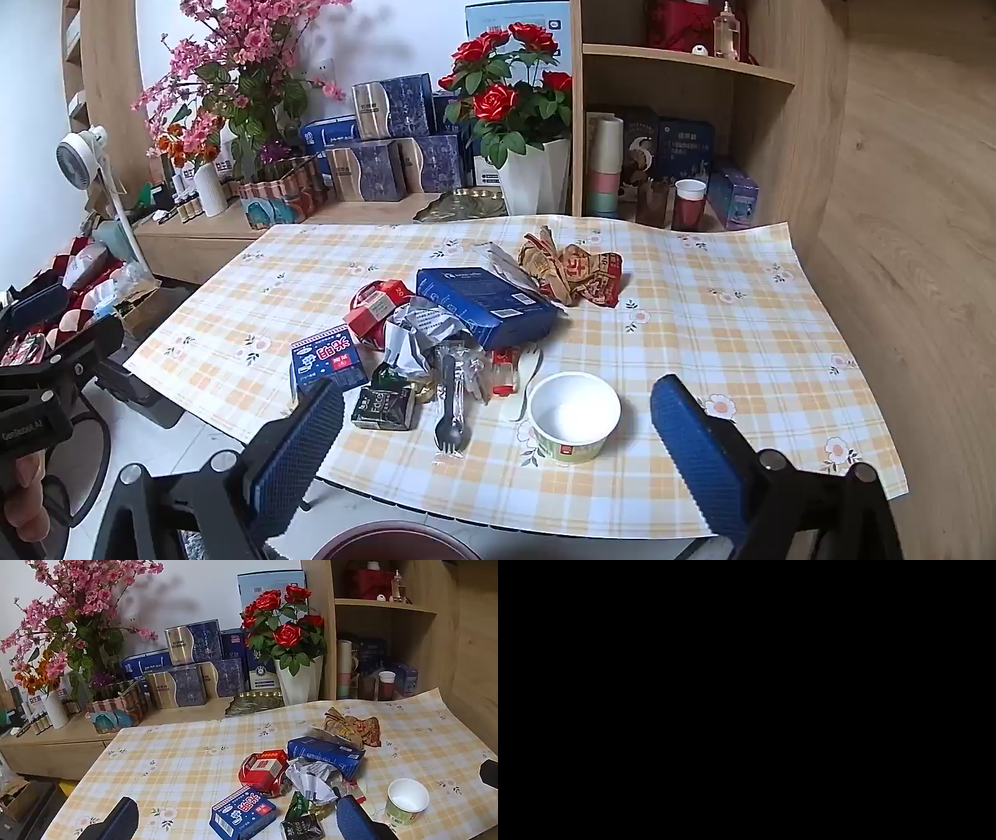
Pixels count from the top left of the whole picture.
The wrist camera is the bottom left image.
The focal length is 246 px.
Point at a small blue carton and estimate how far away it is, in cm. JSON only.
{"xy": [241, 816], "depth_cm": 39.4}
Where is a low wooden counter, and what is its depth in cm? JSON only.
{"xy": [50, 742], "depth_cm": 96.7}
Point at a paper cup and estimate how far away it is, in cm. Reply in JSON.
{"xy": [407, 802], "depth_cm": 36.9}
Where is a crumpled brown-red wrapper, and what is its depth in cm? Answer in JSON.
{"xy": [355, 728], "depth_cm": 55.3}
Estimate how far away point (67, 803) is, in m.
0.510
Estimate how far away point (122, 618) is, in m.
1.042
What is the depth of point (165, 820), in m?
0.450
